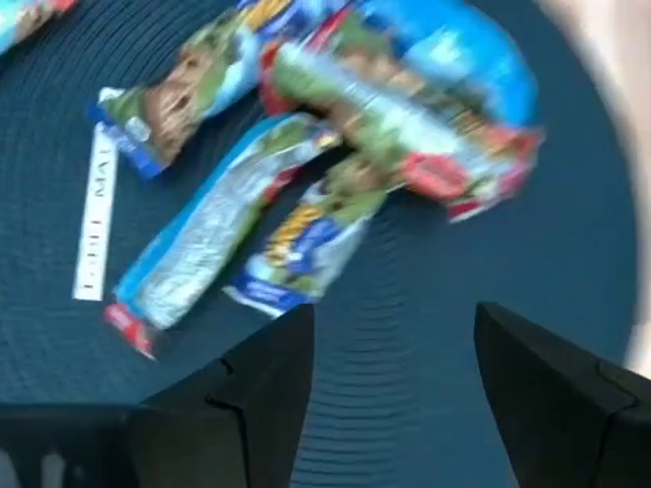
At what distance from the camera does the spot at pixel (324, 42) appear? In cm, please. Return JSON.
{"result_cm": 21.6}

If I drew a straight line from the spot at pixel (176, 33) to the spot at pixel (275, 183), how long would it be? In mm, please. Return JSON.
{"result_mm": 95}

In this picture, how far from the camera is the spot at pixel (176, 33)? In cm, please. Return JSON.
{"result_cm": 22.2}

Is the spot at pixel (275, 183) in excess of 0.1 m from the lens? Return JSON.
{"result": true}

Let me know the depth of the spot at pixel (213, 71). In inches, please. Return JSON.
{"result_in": 7.9}

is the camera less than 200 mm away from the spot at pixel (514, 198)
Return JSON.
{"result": false}

